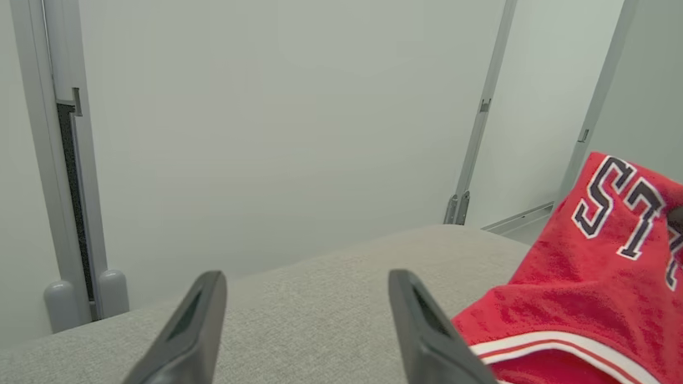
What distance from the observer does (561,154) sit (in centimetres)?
151.7

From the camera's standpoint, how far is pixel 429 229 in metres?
0.569

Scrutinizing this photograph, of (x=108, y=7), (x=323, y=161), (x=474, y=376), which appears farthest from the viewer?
(x=323, y=161)

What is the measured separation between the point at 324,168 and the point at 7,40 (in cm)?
51.8

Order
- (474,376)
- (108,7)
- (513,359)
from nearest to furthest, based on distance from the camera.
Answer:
(474,376) < (513,359) < (108,7)

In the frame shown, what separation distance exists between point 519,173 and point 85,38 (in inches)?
49.72

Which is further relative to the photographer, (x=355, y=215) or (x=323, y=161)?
(x=355, y=215)

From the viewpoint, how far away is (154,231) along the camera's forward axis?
61.5cm

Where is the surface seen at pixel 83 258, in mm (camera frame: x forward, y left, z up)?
(566, 377, -95)

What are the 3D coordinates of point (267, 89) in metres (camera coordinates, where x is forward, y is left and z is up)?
(0.682, 0.120, 0.164)

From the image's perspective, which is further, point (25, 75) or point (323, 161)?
point (323, 161)

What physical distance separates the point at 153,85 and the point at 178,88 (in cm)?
3.5

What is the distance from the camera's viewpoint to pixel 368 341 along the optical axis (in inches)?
11.54

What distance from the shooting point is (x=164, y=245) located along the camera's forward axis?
633mm

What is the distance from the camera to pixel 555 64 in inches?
50.18

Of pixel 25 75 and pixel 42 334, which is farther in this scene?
pixel 42 334

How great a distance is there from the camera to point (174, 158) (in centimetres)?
60.6

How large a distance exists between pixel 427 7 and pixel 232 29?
437 millimetres

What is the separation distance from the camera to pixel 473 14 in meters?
0.990

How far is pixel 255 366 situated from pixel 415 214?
0.877 metres

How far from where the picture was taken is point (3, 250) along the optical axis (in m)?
0.477

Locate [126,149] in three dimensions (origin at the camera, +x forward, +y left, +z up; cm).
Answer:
(55.6, 29.6, 5.9)

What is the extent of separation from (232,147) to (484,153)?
0.788 metres
